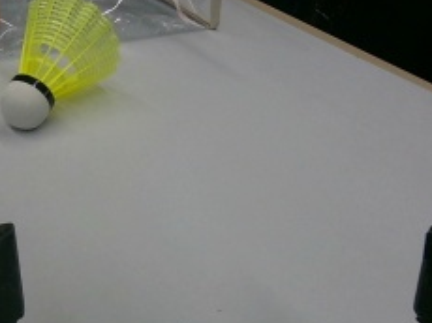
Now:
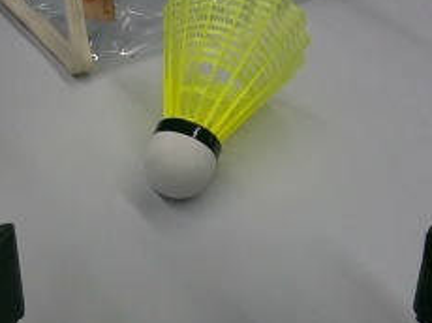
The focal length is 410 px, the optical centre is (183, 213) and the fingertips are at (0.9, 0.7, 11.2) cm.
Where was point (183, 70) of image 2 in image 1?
[31, 47]
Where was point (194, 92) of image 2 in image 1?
[36, 61]
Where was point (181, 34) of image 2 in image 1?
[31, 27]
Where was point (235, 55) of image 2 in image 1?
[64, 41]
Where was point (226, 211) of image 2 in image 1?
[56, 140]
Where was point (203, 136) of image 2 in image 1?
[41, 87]
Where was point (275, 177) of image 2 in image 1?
[96, 126]
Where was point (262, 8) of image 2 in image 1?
[82, 16]
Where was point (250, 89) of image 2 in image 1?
[75, 63]
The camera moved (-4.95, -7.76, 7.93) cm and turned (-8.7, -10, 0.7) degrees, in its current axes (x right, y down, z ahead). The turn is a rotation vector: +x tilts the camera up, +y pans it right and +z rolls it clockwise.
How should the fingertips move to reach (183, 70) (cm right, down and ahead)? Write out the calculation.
Same point in image 1: (31, 47)
Lens distortion: small
Corrected for the turn = (31, 47) rotated by (8.7, 10, -0.7) degrees = (98, -19)
Shift in y = -19 − 70 = -89 px
Pixels from centre = -19 − 213 = -232 px
Depth = (focal length × move down − pixels from centre × move ahead) ÷ shift = (410 × (-7.76) − (-232) × 7.93) ÷ (-89) = (-3181.6 − (-1839.76)) ÷ (-89) = -1341.84 ÷ (-89) = 15.1 cm
Right of the camera = (x − centre x) × depth ÷ focal length = (183 − 183) × 15.1 ÷ 410 = 0.0 cm
Down from the camera = (y − centre y) × depth ÷ focal length = (70 − 213) × 15.1 ÷ 410 = -5.3 cm
From the fingertips = (right, down, depth) − fingertips = (0.0, -5.3, 15.1) − (0.9, 0.7, 11.2) = (-0.9, -6.0, 3.9) cm
Is that point where the fingertips would close? no
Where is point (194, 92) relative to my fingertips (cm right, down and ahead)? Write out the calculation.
Same point in image 1: (36, 61)
Lens distortion: small
Corrected for the turn = (36, 61) rotated by (8.7, 10, -0.7) degrees = (103, -4)
Shift in y = -4 − 92 = -96 px
Pixels from centre = -4 − 213 = -217 px
Depth = (focal length × move down − pixels from centre × move ahead) ÷ shift = (410 × (-7.76) − (-217) × 7.93) ÷ (-96) = (-3181.6 − (-1720.81)) ÷ (-96) = -1460.79 ÷ (-96) = 15.2 cm
Right of the camera = (x − centre x) × depth ÷ focal length = (194 − 183) × 15.2 ÷ 410 = 0.4 cm
Down from the camera = (y − centre y) × depth ÷ focal length = (92 − 213) × 15.2 ÷ 410 = -4.5 cm
From the fingertips = (right, down, depth) − fingertips = (0.4, -4.5, 15.2) − (0.9, 0.7, 11.2) = (-0.5, -5.2, 4.0) cm
Is that point where the fingertips would close? no
